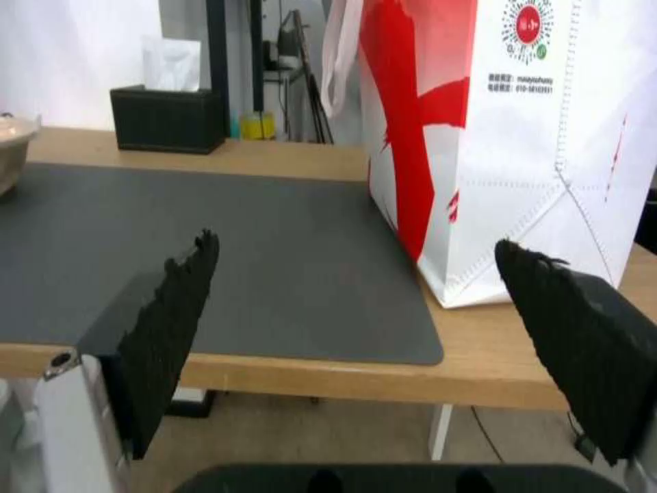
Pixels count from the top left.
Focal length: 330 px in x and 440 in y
- How far away does the takeout bag at pixel <520, 136> sit from the point where this was shot?
- Approximately 27.7 centimetres.
- Let me know the depth of point <630, 210>.
- Approximately 30.4 centimetres.
- Which is at a greater distance from the camera, point <150, 470> or point <174, 234>?
- Point <150, 470>.
- Point <314, 45> closer than 200 centimetres to the lens? (yes/no)
- No.
- Straight-line distance, the takeout bag at pixel <520, 136> to point <91, 223>?
- Approximately 51.7 centimetres.
- How much is the distance from point <123, 134> to point <174, 234>?
- Approximately 39.8 centimetres.
- How far from the camera would you say point <123, 134> is?
- Approximately 70.3 centimetres.
- How far does point <376, 387> lie from the point of view of this shot?
- Approximately 27.0 centimetres.
